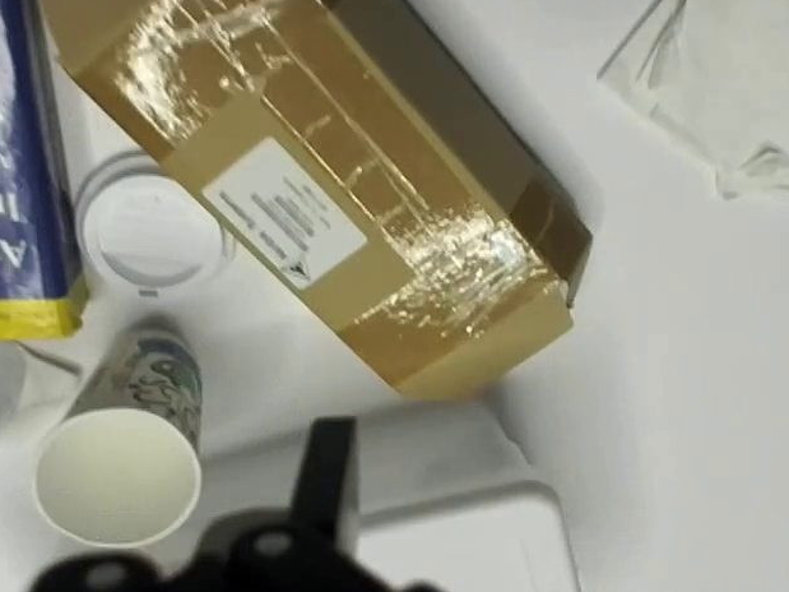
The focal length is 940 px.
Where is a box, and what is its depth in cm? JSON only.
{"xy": [245, 42], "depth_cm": 43.7}
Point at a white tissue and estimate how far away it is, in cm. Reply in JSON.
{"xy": [743, 59], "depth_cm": 51.4}
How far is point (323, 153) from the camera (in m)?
0.467
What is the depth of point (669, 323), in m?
0.599
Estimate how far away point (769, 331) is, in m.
0.609
